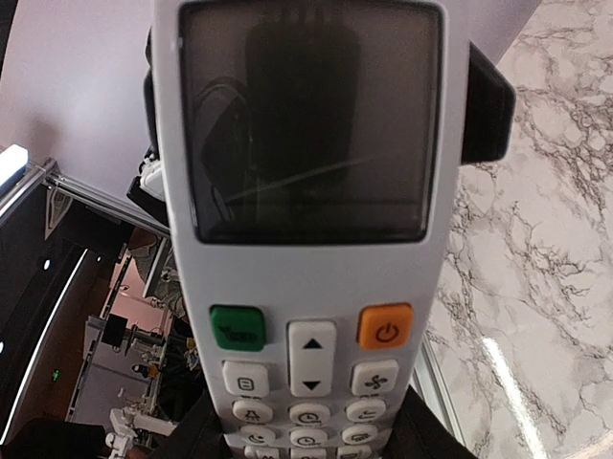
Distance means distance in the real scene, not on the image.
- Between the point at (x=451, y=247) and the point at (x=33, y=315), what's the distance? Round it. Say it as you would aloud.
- Four hundred forty-two centimetres.
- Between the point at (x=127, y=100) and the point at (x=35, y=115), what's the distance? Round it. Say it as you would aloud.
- Twenty-six centimetres.
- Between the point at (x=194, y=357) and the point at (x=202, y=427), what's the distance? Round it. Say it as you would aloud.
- Two hundred fifty-one centimetres.
